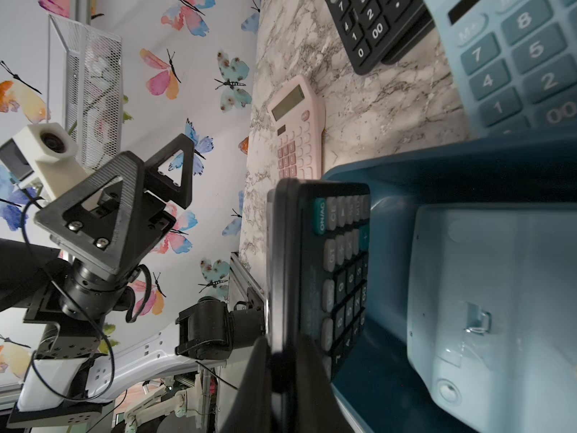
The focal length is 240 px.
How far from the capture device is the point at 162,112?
617 mm

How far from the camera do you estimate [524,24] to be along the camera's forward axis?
0.440 ft

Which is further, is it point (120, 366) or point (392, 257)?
point (120, 366)

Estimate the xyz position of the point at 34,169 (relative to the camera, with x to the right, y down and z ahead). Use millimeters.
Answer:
(-205, -36, 184)

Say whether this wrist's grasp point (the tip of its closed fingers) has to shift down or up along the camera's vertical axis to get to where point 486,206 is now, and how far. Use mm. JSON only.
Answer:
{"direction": "up", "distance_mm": 56}

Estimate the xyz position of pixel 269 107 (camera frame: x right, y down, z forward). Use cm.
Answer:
(-3.2, -17.0, 40.4)

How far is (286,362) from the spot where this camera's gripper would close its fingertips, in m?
0.019

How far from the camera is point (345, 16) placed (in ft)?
0.790

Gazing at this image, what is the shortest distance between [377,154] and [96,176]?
0.781ft

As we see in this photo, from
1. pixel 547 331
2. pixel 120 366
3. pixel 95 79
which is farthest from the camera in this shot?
pixel 95 79

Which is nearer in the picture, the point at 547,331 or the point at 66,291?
the point at 547,331

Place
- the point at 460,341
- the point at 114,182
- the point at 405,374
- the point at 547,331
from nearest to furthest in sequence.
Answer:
the point at 547,331
the point at 460,341
the point at 114,182
the point at 405,374

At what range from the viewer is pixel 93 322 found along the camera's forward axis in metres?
0.244

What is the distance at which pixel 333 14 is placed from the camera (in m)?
0.254

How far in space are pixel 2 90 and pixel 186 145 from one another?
1.972ft

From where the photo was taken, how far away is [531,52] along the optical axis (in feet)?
0.435

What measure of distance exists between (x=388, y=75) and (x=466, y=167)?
0.498 ft

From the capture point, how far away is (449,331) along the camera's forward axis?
5.76 inches

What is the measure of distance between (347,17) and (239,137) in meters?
0.518

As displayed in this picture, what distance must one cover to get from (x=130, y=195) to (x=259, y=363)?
0.132 m

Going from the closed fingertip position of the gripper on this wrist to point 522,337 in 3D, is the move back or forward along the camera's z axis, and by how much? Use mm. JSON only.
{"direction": "forward", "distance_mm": 27}

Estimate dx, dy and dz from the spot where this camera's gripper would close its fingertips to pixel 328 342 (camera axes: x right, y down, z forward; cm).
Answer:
(2.1, -0.1, 0.8)

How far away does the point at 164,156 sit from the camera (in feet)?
0.795

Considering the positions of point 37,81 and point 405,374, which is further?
point 37,81

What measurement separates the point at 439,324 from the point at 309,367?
11.5 cm

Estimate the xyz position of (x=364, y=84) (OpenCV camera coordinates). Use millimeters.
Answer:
(82, -135, 270)

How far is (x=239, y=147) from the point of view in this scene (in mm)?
715
